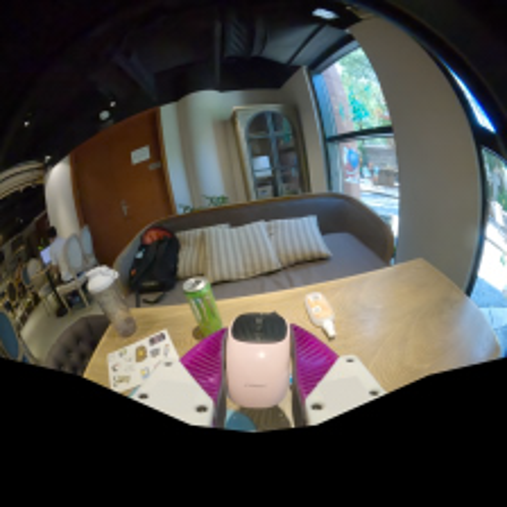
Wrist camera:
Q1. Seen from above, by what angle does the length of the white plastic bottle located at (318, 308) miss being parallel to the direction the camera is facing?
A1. Approximately 5°.

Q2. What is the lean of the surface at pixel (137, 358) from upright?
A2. Approximately 89°.

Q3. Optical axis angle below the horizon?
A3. Approximately 25°.

